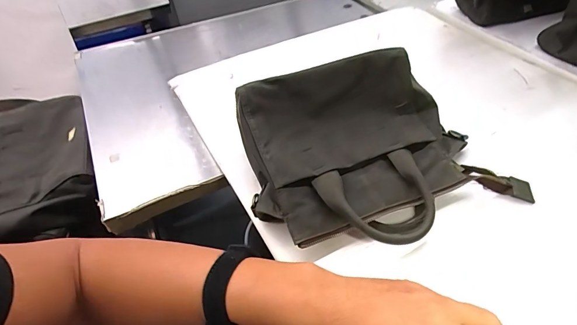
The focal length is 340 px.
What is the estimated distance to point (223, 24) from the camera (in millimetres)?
876

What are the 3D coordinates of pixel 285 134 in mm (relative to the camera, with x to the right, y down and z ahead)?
(-3, -34, 429)

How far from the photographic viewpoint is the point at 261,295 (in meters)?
0.255

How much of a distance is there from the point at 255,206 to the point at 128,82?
546 millimetres

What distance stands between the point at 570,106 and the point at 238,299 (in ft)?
2.015

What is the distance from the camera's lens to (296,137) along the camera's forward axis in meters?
0.432

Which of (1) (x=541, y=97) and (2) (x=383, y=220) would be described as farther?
(1) (x=541, y=97)

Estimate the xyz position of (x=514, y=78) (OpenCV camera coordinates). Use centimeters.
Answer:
(40.7, -15.2, 62.0)

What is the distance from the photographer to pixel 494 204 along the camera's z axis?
0.433 metres

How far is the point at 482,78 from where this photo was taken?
2.044 feet

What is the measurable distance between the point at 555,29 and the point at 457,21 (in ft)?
0.646

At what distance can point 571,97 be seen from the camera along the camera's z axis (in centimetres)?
57.7

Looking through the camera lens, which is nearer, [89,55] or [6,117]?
[6,117]

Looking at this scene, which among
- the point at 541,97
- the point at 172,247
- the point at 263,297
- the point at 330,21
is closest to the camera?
the point at 263,297

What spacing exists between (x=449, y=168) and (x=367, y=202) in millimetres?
122

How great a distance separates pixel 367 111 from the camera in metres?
0.464

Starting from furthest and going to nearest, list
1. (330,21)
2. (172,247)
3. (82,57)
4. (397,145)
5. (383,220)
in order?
(330,21)
(82,57)
(397,145)
(383,220)
(172,247)

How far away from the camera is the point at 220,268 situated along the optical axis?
0.922 feet

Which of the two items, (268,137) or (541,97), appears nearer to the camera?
(268,137)

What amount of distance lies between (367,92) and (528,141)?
25.6 centimetres

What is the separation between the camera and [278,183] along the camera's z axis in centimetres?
38.8

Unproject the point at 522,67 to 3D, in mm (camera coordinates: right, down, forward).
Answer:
(439, -178, 648)

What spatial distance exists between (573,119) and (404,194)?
34.9 cm
